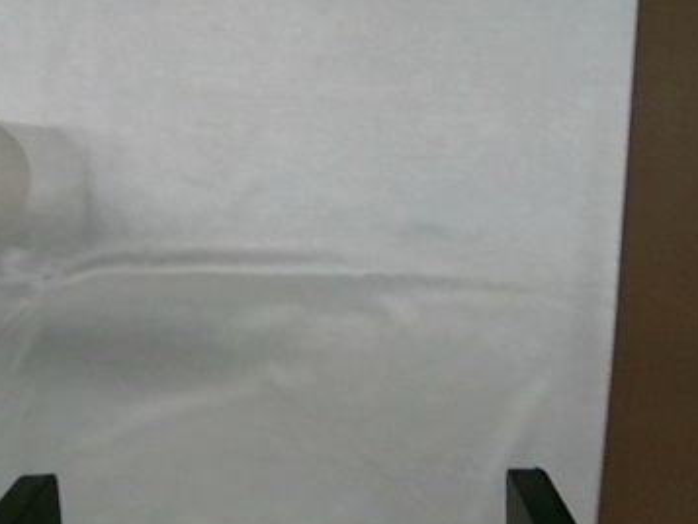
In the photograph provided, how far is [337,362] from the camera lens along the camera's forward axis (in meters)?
0.572

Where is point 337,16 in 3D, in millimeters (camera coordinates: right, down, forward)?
(-8, -176, 531)

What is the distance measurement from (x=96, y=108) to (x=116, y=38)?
5.2 centimetres

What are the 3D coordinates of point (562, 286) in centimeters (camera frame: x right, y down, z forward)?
(15.9, 1.8, 57.0)

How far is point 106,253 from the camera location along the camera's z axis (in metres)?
0.550

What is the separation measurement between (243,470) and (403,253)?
0.204m

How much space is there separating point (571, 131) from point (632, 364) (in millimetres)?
183

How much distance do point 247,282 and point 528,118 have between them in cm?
23.9

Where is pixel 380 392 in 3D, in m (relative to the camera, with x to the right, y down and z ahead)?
(0.023, 0.097, 0.577)

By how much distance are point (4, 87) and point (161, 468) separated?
0.303 m

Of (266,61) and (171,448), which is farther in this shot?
(171,448)

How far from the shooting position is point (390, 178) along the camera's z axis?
0.552 metres

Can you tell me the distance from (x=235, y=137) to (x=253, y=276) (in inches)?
4.03

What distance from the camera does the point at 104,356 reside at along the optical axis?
1.846 ft

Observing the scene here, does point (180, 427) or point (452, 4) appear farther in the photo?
point (180, 427)

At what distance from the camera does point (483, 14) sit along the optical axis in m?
0.536

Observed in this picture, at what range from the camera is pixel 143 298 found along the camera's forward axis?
1.828ft

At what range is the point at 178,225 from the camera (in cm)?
55.0

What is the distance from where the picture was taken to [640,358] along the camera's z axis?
583mm

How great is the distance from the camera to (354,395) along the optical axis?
57.6 cm

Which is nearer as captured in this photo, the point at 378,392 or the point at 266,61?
the point at 266,61
